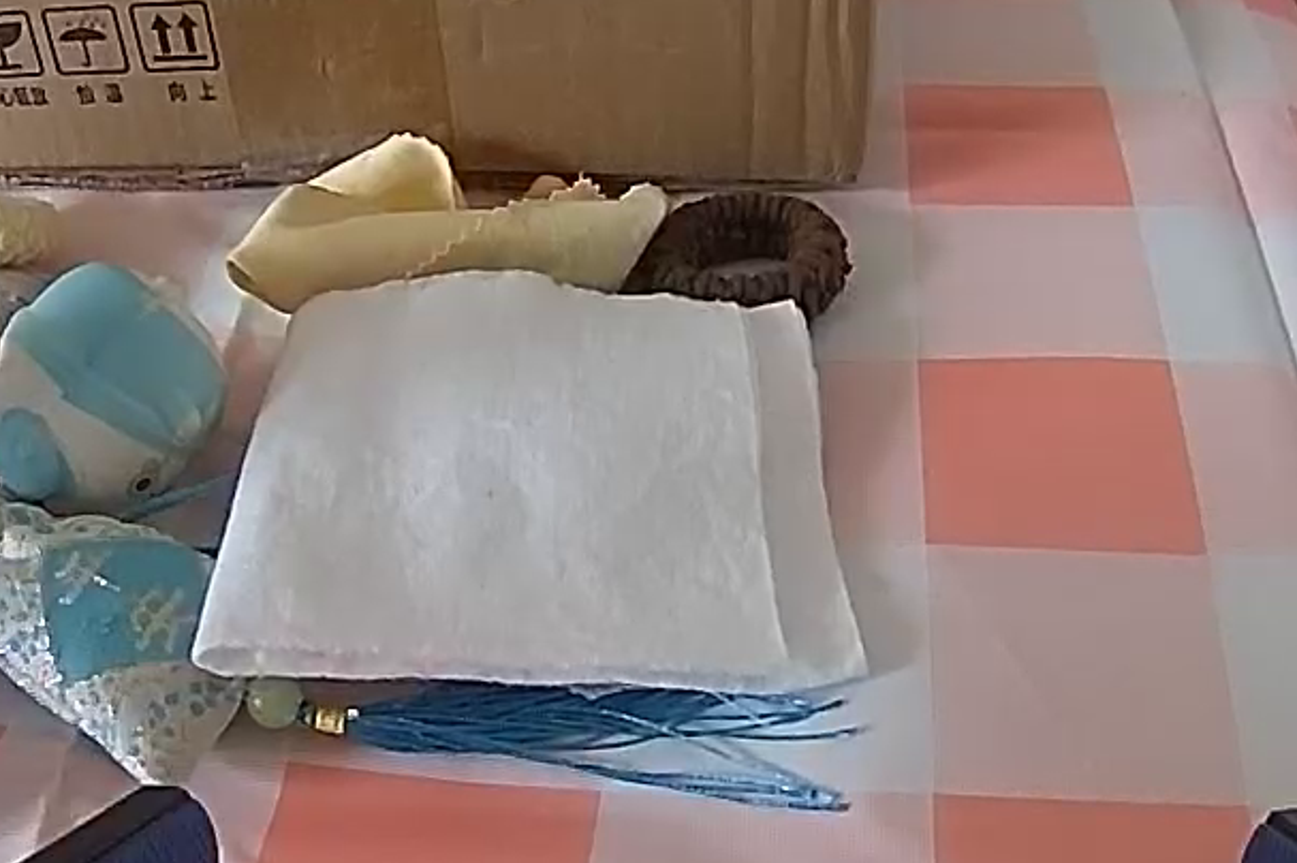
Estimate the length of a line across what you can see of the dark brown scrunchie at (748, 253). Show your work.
Physical size ≈ 4.5 cm
Opposite edges: (653, 236), (852, 264)
Size in pixels = √((852 − 653)² + (264 − 236)²) = 201 px
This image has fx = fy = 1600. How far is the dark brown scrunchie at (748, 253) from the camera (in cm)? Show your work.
Depth = focal length × physical size ÷ size in pixels = 1600 × 4.5 ÷ 201 = 35.8 cm
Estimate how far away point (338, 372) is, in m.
0.31
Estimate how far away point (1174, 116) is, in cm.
41.8
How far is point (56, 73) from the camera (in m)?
0.37
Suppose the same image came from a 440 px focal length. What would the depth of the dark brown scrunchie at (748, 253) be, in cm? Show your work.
Depth = focal length × physical size ÷ size in pixels = 440 × 4.5 ÷ 201 = 9.9 cm
